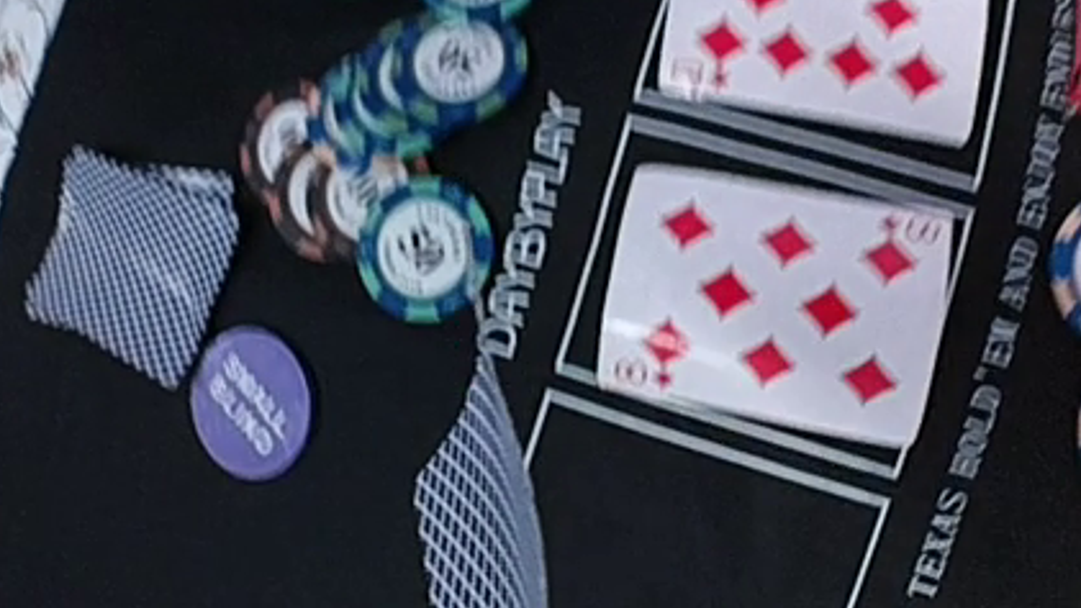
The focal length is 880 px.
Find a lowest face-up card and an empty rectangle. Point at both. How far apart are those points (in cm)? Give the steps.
Lowest face-up card: pixel (774, 301), depth ≈ 21.3 cm
Empty rectangle: pixel (730, 570), depth ≈ 21.4 cm
Gap across the image ≈ 7.0 cm
Depth gap = 21.4 − 21.3 = 0.1 cm
Distance = √(gap across the image² + depth gap²) = √(7.0² + 0.1²) = 7.0 cm
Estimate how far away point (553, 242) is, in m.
0.237
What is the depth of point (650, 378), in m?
0.223
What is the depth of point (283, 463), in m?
0.255
